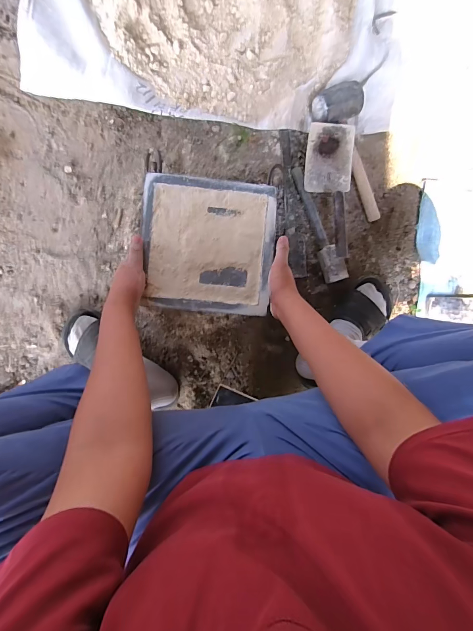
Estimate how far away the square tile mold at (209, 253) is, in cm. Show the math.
Opposite edges: (207, 178), (207, 312)
Physical span across the view ≈ 24.6 cm
Span in pixels = 312 − 178 = 134 px
Focal length ≈ 320 px
Depth = focal length × physical span / span in pixels = 320 × 24.6 / 134 = 58.7 cm
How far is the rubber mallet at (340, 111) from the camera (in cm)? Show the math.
Opposite edges: (358, 81), (368, 221)
Physical span across the view ≈ 30.6 cm
Span in pixels = √((368 − 358)² + (221 − 81)²) = 140 px
Depth = focal length × physical span / span in pixels = 320 × 30.6 / 140 = 69.9 cm
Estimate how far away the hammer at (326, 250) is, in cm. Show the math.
Opposite edges: (297, 166), (334, 283)
Physical span across the view ≈ 26.7 cm
Span in pixels = √((334 − 297)² + (283 − 166)²) = 123 px
Depth = focal length × physical span / span in pixels = 320 × 26.7 / 123 = 69.5 cm
